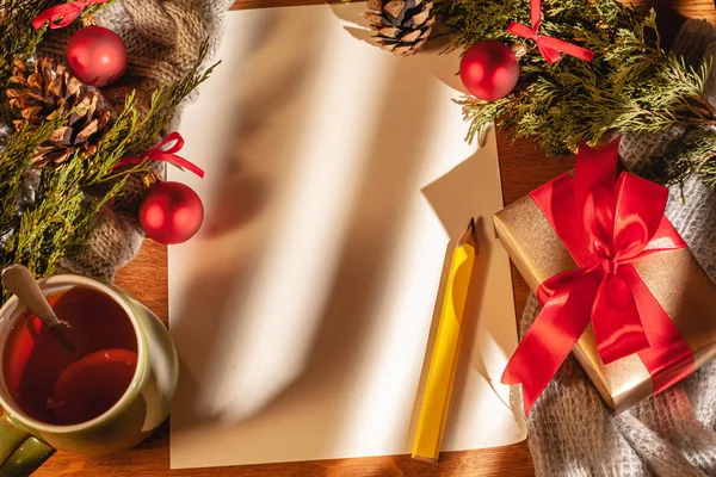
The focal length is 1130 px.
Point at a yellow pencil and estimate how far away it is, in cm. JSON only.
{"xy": [444, 353], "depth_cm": 66.3}
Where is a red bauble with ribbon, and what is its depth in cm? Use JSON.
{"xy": [170, 197], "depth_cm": 66.7}
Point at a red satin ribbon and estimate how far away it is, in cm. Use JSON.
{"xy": [603, 276], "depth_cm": 63.1}
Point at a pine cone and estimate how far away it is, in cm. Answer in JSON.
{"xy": [55, 104], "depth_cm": 65.3}
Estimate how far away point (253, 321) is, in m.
0.68
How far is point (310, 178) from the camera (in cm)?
70.4
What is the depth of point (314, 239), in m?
0.69
